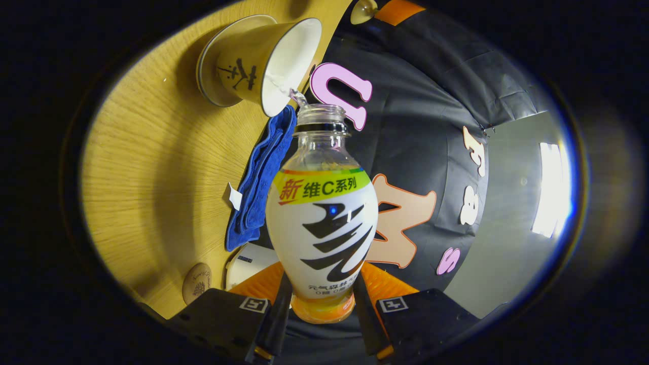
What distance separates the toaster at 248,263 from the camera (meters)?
0.261 m
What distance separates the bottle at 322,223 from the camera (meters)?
0.058 m
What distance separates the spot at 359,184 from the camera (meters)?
0.065 m
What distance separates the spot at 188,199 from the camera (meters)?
0.115 m
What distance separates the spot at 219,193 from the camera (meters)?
0.184 m
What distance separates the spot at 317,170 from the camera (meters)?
0.063 m
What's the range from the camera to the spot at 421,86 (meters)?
0.571 m
